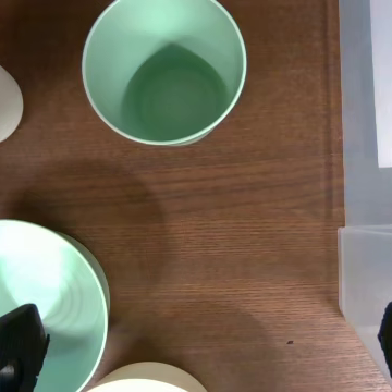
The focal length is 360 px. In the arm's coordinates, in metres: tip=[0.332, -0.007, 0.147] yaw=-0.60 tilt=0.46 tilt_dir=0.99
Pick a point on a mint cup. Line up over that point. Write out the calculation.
Mint cup: pixel (163, 71)
Spot straight below the gripper: (217, 245)
Error right in the picture ≈ -0.037 m
Error up in the picture ≈ 0.121 m
Picture right, in the arm's axes = (cos(yaw), sin(yaw)) = (cos(-0.60), sin(-0.60)) = (0.825, -0.565)
Picture up, in the arm's axes = (-sin(yaw), cos(yaw)) = (0.565, 0.825)
Move = error right × picture right + error up × picture up = -0.037 × (0.825, -0.565) + 0.121 × (0.565, 0.825) = (0.038, 0.121) m
Target = tip + move = (0.332, -0.007) + (0.038, 0.121) = (0.370, 0.114) m
Distance to move = √(0.038² + 0.121²) = 0.127 m
Lined up to begin with (within 0.02 m)? 0.127 ≥ 0.02, so no
